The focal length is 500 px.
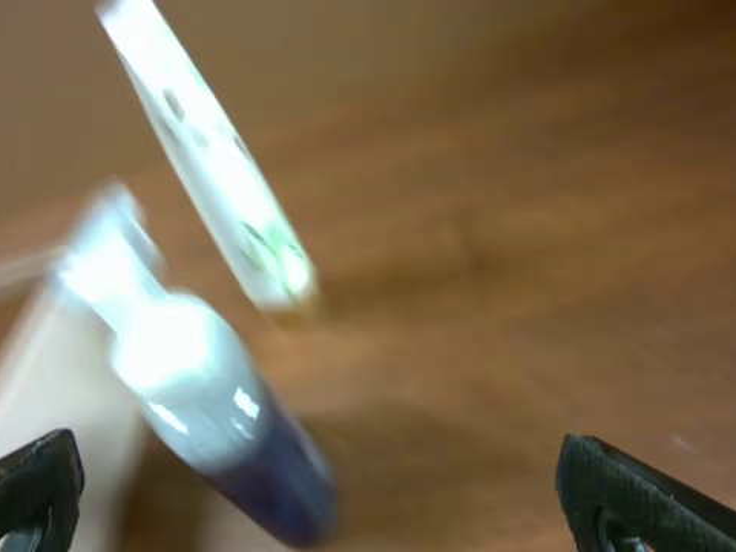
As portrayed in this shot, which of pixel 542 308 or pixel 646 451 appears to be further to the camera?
pixel 542 308

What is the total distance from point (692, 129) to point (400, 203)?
8.51 inches

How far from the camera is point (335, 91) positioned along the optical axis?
58.9 centimetres

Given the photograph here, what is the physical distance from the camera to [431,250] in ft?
1.193

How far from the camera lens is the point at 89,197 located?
63.0 centimetres

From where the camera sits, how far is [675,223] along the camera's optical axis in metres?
0.316

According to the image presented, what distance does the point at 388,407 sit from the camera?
0.282 meters

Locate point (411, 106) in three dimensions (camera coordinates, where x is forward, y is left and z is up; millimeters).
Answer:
(532, -45, 180)

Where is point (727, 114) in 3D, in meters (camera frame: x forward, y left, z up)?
(0.374, -0.258, 0.117)

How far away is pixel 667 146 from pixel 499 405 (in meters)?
0.241

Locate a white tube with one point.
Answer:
[207, 169]

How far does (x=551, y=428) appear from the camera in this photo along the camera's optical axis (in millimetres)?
248

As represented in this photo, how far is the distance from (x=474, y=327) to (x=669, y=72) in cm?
30.7

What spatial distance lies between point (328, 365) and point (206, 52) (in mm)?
411

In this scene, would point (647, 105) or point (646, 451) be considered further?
point (647, 105)

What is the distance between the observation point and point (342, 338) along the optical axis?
12.94 inches

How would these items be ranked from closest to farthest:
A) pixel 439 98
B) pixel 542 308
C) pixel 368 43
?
pixel 542 308, pixel 439 98, pixel 368 43

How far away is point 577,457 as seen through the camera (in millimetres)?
93
